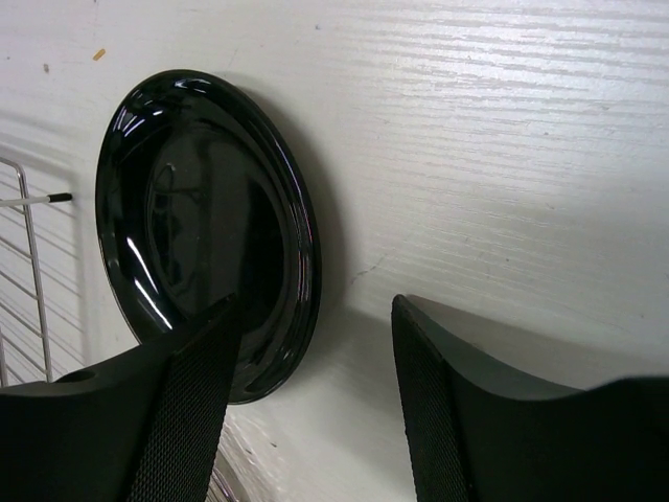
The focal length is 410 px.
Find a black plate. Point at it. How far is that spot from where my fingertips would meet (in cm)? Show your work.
Where the fingertips would meet: at (317, 302), depth ~ 14.9 cm
Black plate: at (205, 213), depth ~ 19.1 cm
Ahead = object depth - fingertip depth = 19.1 - 14.9 = 4.2 cm
Right of the fingertips ~ -5.4 cm
Down from the fingertips ~ -3.7 cm
Total distance = sqrt(ahead**2 + right**2 + down**2) = sqrt(4.2**2 + (-5.4)**2 + (-3.7)**2) = 7.8 cm
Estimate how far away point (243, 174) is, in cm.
17.2
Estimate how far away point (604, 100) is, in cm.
10.6
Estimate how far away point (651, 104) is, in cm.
10.1
